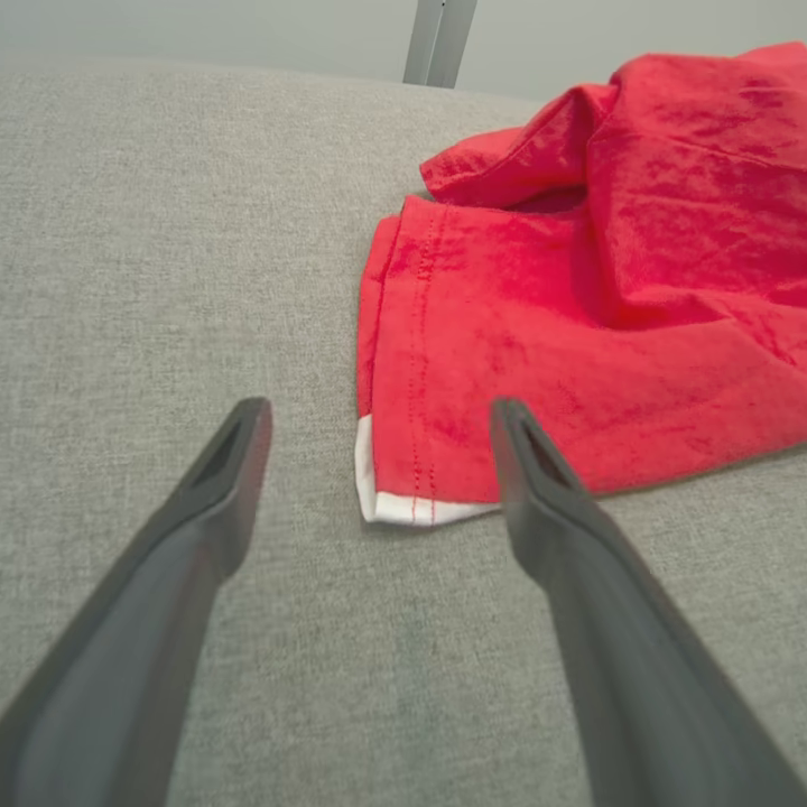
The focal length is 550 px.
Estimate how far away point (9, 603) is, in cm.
12.6
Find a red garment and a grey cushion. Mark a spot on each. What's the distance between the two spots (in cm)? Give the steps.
Red garment: at (649, 276), depth ≈ 21.0 cm
Grey cushion: at (1, 259), depth ≈ 19.1 cm
Gap across the image ≈ 23.9 cm
Depth gap = 21.0 - 19.1 = 1.9 cm
Total distance = sqrt(gap across the image^2 + depth gap^2) = sqrt(23.9^2 + 1.9^2) = 24.0 cm
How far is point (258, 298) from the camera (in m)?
0.20
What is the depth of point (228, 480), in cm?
8.2
